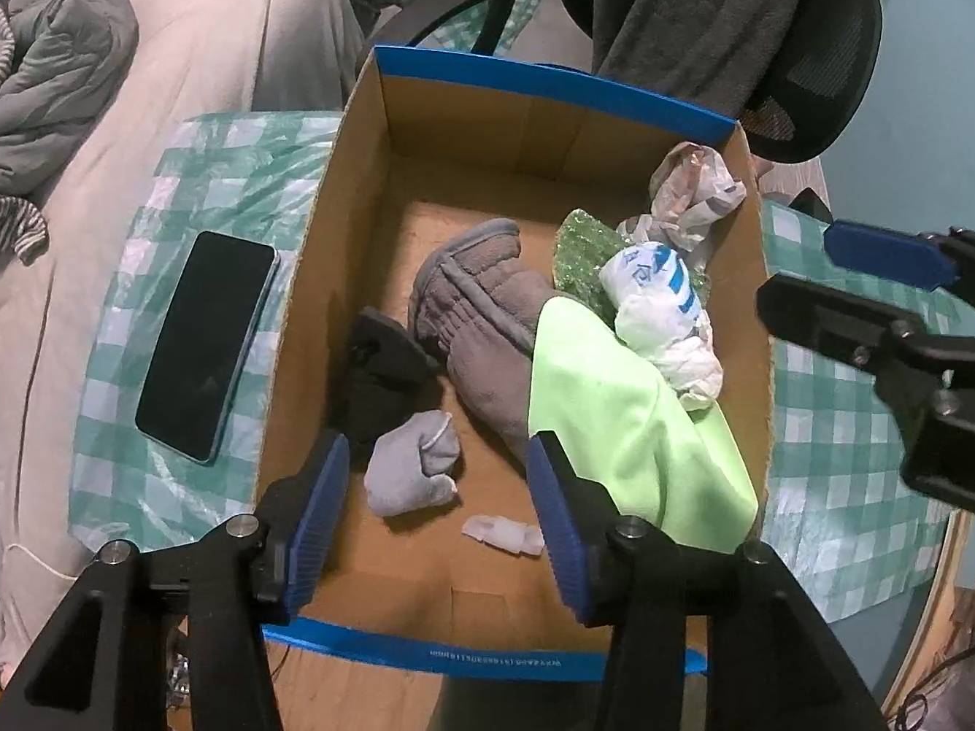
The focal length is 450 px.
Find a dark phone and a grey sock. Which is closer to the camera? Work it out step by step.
Dark phone: at (208, 327), depth ≈ 28.8 cm
Grey sock: at (406, 476), depth ≈ 22.5 cm
Depths: 22.5 < 28.8
Closer: grey sock
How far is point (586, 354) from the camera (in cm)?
20.8
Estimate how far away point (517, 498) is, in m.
0.266
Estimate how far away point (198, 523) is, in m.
0.259
